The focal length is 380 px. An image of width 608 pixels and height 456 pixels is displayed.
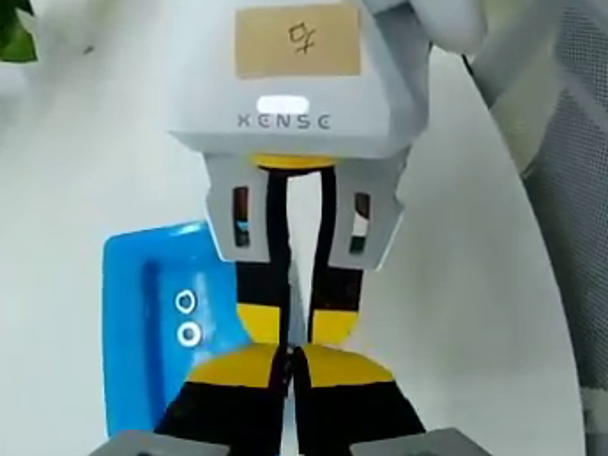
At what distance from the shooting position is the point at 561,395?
0.742 feet

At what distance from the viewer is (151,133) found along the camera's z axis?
0.365 metres

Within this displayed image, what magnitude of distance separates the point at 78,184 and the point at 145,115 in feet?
0.357

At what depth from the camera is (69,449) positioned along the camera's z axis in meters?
0.250

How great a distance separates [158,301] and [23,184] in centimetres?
25.8

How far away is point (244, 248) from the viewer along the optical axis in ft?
0.531

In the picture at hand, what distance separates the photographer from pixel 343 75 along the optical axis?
68 mm

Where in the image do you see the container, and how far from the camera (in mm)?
[140, 354], 269 mm

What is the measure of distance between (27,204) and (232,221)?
355 millimetres

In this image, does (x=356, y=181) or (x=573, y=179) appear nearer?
(x=356, y=181)

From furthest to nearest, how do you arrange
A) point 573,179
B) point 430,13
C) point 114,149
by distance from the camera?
1. point 114,149
2. point 573,179
3. point 430,13

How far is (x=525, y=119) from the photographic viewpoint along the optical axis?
32.8cm

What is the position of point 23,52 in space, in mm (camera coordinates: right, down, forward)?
(-360, -212, 338)

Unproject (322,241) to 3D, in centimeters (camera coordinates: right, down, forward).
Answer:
(0.8, 0.6, 16.4)

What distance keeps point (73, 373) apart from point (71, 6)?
0.646m

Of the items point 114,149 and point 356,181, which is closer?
point 356,181

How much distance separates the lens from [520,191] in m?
0.293

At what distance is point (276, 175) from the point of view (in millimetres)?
155
